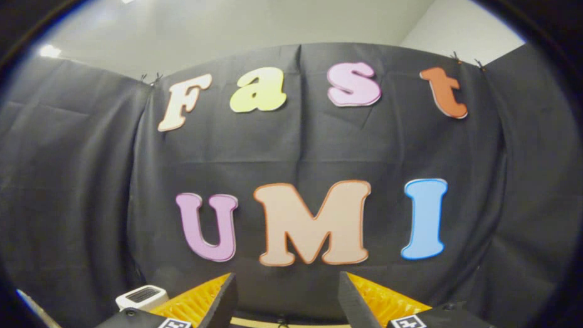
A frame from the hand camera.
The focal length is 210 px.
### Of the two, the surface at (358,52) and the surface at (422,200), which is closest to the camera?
surface at (422,200)

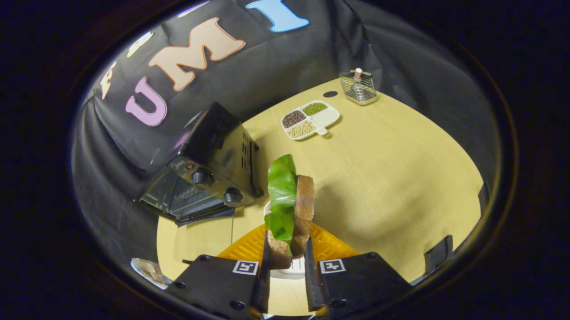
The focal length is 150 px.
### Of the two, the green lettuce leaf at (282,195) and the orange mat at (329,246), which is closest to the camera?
orange mat

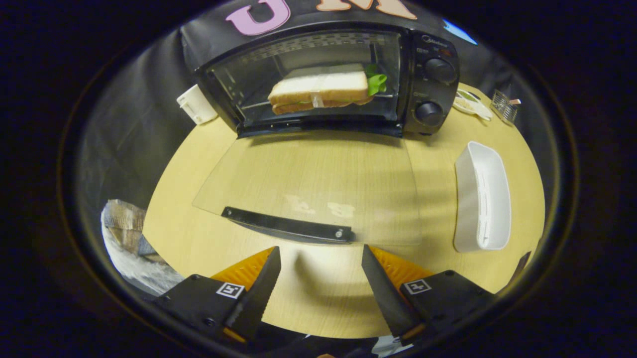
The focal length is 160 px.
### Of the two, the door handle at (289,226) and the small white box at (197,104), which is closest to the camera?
door handle

